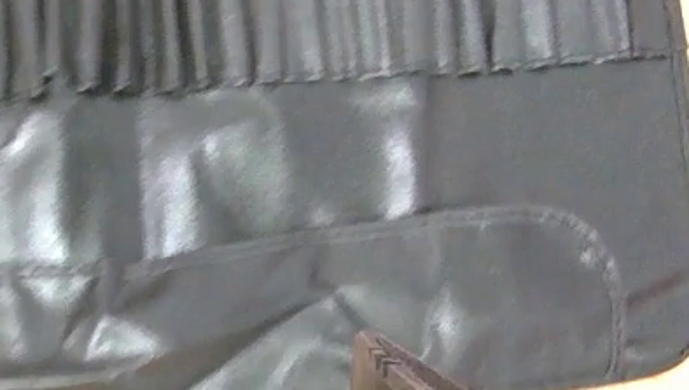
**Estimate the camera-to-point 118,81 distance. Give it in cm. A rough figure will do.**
29 centimeters.

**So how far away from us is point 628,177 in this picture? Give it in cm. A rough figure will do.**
33 centimeters.

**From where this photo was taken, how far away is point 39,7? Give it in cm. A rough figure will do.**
29 centimeters.

